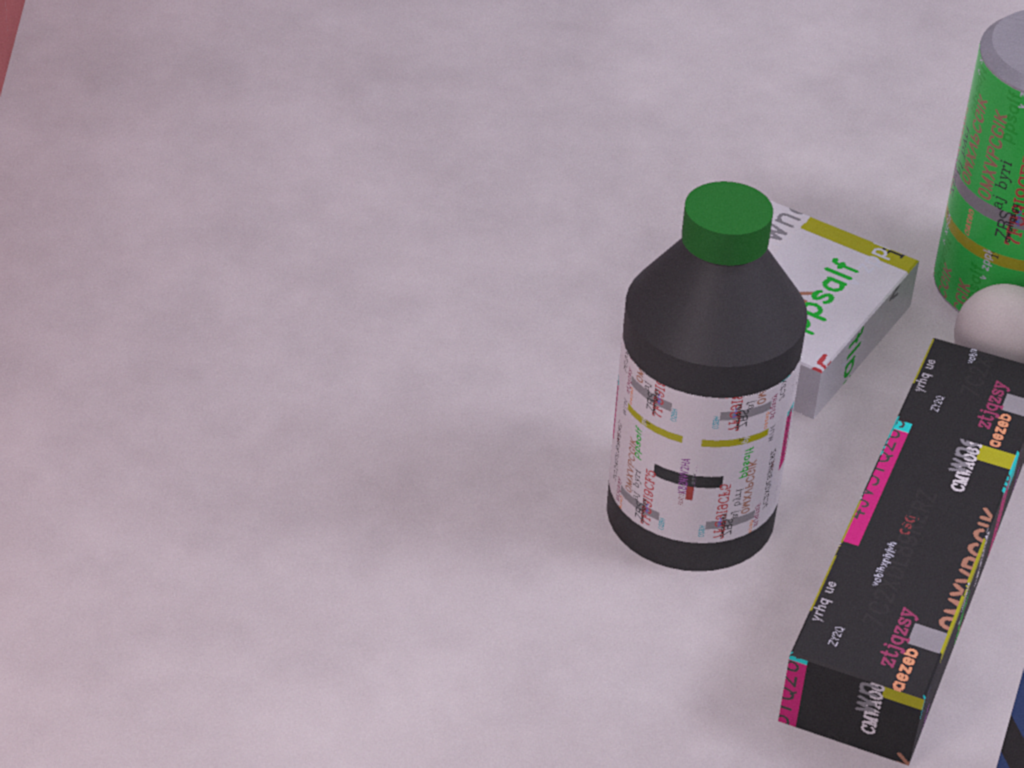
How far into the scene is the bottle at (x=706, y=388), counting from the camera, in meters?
0.789

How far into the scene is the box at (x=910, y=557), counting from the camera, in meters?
0.807

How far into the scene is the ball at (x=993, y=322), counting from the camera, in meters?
0.909

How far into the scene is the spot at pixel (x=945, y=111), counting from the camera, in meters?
1.080

